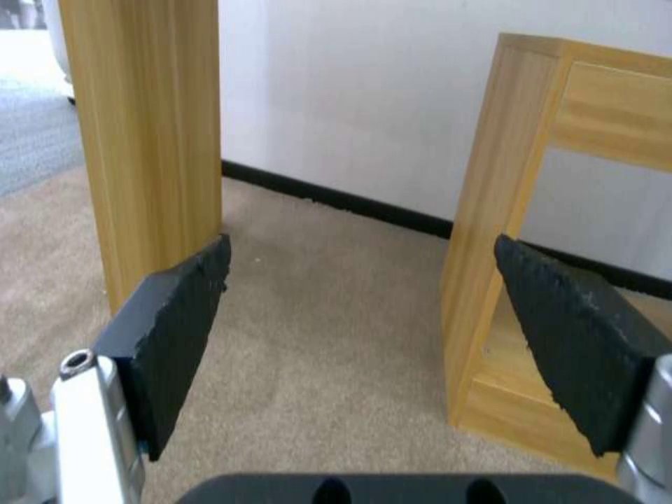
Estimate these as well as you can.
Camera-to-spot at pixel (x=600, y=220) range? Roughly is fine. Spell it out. one hundred two centimetres
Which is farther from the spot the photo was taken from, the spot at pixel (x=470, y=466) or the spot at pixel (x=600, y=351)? the spot at pixel (x=470, y=466)
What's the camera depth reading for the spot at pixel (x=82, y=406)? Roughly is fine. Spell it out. seven centimetres
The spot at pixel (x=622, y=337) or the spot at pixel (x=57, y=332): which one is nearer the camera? the spot at pixel (x=622, y=337)
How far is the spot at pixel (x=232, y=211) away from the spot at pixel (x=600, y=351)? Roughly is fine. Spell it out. one hundred thirteen centimetres
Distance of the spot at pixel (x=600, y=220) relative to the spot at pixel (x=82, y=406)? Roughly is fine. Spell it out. one hundred twenty-eight centimetres
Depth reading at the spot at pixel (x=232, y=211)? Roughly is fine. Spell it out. one hundred thirteen centimetres
